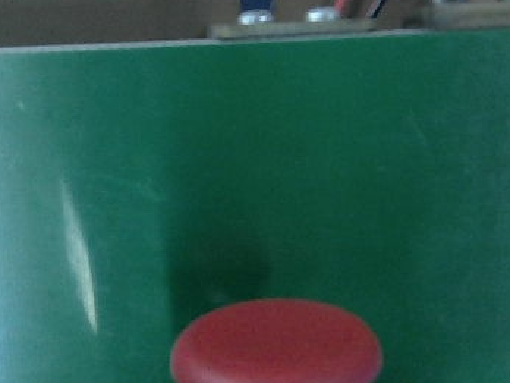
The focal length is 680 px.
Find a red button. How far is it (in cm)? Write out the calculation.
Location: (273, 360)
Edge pixels: (172, 362), (381, 362)
Size in the image = 381 - 172 = 209 px
True size ≈ 4.1 cm
Depth = focal length · true size / size in the image = 680 · 4.1 / 209 = 13.3 cm
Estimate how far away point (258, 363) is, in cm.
13.0
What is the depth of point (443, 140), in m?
0.146
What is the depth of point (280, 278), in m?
0.154
